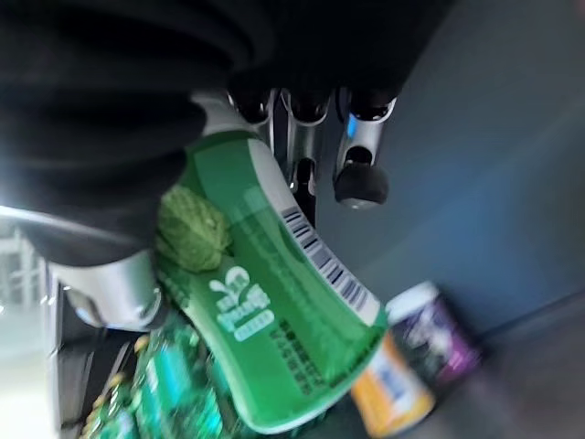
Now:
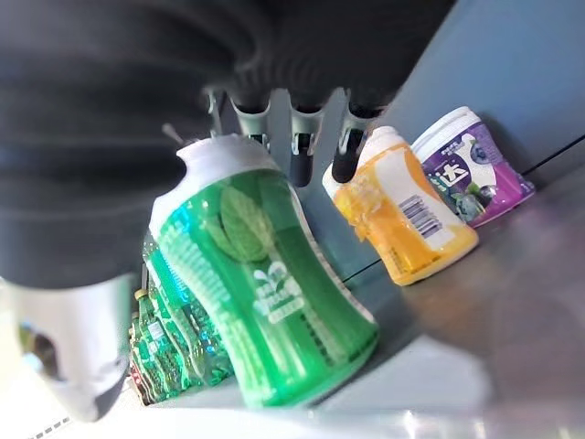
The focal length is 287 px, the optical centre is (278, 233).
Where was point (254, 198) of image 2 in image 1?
moved
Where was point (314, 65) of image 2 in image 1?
on the gripper
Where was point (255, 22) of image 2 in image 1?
on the gripper
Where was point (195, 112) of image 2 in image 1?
on the gripper
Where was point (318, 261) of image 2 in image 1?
on the gripper
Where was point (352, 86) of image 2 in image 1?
on the gripper
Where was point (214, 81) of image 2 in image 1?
on the gripper
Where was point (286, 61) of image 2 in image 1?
on the gripper
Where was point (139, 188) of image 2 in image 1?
on the gripper
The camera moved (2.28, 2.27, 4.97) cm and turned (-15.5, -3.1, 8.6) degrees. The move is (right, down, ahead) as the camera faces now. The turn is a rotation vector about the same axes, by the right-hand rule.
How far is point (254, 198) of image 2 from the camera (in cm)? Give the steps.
Same point in image 1: it moved, so can't triangulate
Depth by eye ≈ 8.6 cm
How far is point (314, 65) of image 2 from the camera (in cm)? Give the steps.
Same point in image 1: it moves with the camera, so can't triangulate
Depth by eye ≈ 6.8 cm
